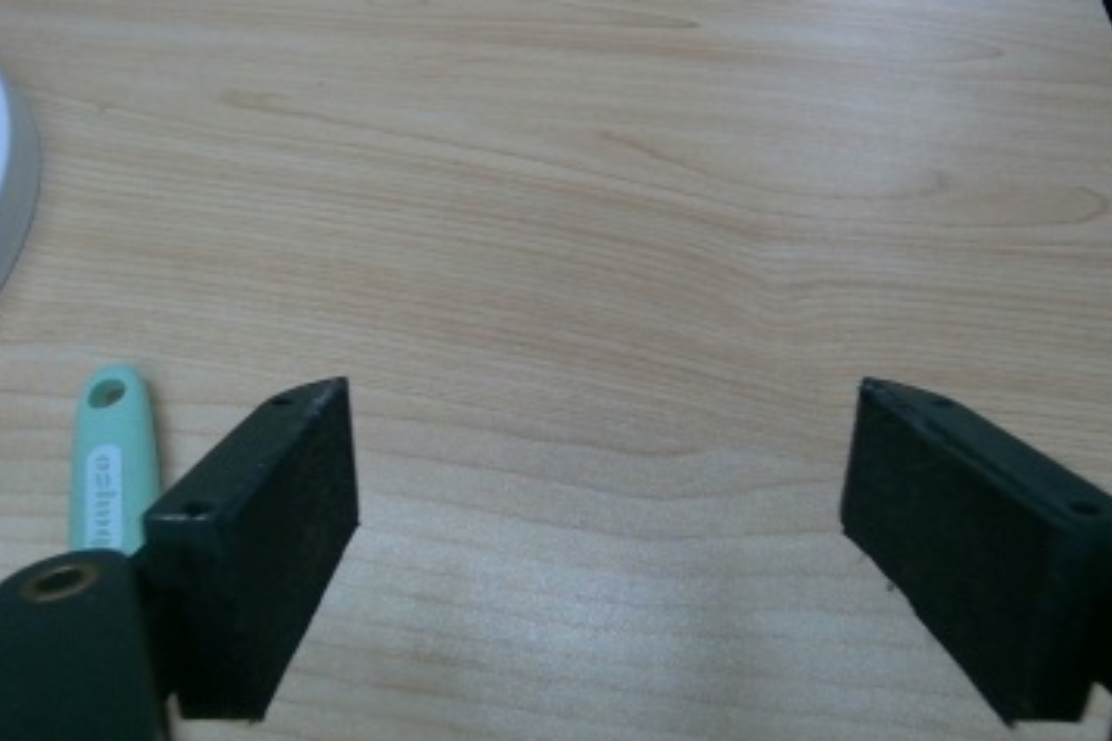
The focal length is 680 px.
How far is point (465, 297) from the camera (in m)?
0.17
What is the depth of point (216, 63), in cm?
21.3
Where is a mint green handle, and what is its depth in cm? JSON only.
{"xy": [116, 465], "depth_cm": 13.8}
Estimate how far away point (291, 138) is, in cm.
19.7
